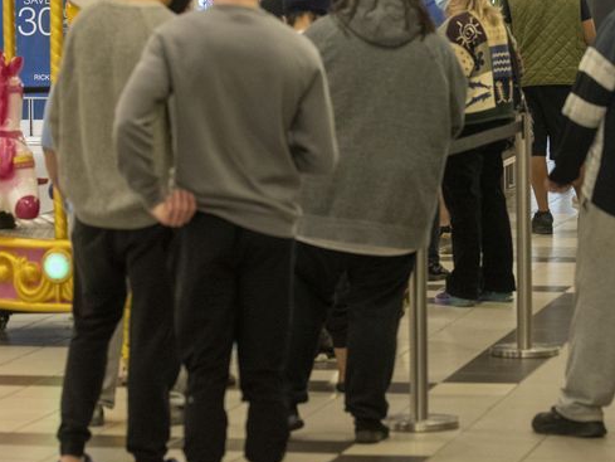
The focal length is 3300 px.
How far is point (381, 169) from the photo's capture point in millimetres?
9204

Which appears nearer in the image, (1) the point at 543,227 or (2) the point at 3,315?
(2) the point at 3,315

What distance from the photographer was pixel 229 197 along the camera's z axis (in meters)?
7.59

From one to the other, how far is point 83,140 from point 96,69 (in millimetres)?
188

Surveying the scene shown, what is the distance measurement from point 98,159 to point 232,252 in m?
1.04

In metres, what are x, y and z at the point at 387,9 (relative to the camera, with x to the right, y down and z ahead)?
(0.23, -0.63, 9.38)

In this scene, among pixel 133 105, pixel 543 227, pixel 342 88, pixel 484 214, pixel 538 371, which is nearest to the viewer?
pixel 133 105

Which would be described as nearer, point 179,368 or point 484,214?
point 179,368

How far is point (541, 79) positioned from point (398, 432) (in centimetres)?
632

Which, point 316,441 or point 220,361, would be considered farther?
point 316,441

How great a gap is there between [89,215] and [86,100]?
31 centimetres

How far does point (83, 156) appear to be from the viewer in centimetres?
863

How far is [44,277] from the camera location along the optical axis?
12532 millimetres

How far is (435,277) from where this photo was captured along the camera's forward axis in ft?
49.1

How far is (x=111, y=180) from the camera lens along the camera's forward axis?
336 inches

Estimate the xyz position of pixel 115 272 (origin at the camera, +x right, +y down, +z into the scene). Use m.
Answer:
(-0.51, 0.11, 8.71)

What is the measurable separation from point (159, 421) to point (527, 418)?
1.99 metres

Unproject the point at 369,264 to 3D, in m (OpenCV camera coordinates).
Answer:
(0.18, 0.10, 9.40)

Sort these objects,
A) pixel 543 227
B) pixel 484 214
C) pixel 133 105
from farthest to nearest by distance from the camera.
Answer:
pixel 543 227 → pixel 484 214 → pixel 133 105

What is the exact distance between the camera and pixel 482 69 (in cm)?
1323

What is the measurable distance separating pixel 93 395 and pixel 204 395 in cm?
116

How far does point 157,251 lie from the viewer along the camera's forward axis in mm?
8520

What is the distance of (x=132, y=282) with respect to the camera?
28.1 ft
